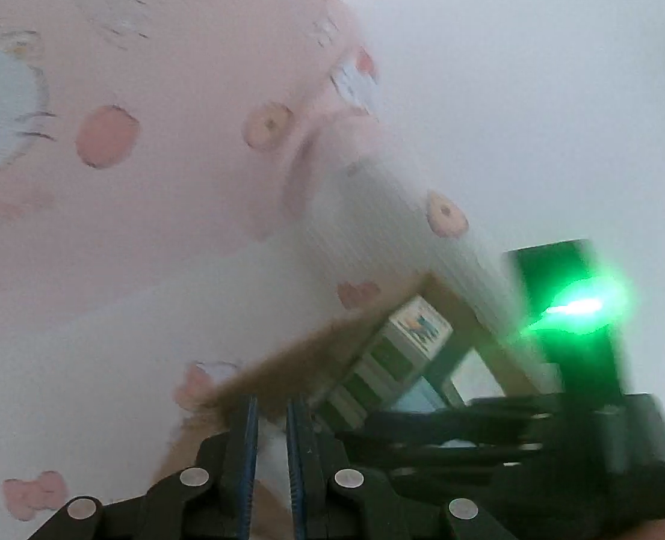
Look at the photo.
The spot at pixel (426, 222) or the spot at pixel (463, 129): which one is farther away from the camera? Tell me briefly.
The spot at pixel (463, 129), by depth.
What's the z-distance of the spot at pixel (429, 144) from the camera (millimetres)? Roughly is fine. Tell me briefly.
Maybe 532 millimeters.
So how far is the spot at pixel (400, 186) from the spot at pixel (426, 222) (millimetres)? Roughly is fine. Tell me briefly.
Just about 54 millimeters.
